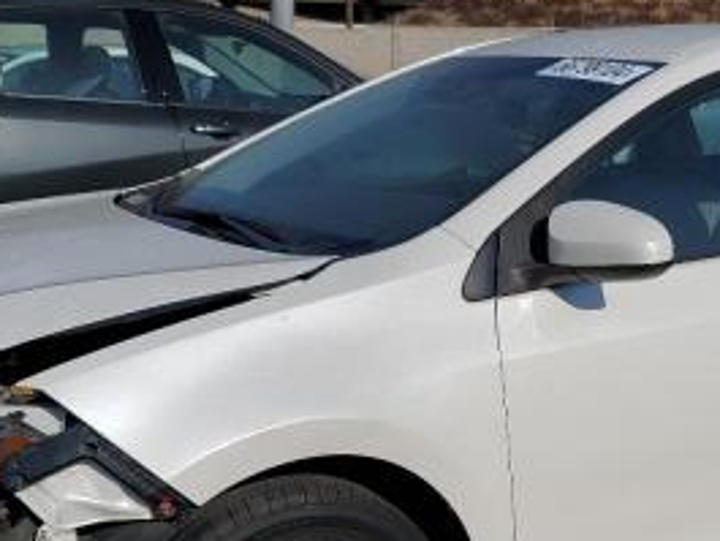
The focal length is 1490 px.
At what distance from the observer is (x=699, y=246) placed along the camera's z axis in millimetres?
3595

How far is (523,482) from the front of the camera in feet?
10.8

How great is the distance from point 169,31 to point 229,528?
513 cm

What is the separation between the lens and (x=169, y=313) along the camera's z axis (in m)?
3.23

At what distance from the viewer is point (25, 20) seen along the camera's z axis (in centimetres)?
751

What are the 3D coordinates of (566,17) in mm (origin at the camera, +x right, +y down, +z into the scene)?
(8701, -10594, 63315)

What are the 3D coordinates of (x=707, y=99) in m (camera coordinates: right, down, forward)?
(0.88, -0.43, 3.75)

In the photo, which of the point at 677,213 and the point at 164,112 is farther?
the point at 164,112

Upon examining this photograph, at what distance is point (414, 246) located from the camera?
11.0 ft

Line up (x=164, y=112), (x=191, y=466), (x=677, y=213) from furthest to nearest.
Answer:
(x=164, y=112)
(x=677, y=213)
(x=191, y=466)

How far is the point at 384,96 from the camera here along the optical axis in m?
4.47

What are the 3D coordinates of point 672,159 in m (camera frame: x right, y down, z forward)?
(0.77, -0.28, 3.66)

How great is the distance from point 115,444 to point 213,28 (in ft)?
17.1

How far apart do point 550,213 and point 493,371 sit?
0.40 metres

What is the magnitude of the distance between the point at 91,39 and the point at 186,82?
1.63 ft

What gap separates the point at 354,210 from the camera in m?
3.74

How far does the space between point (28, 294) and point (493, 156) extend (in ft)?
3.73

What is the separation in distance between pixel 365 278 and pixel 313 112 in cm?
147

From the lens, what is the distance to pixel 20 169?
7.29 m

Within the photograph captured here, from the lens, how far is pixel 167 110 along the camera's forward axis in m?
7.61

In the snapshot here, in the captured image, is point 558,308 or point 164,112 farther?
point 164,112

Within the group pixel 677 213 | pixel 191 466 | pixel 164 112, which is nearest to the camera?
pixel 191 466
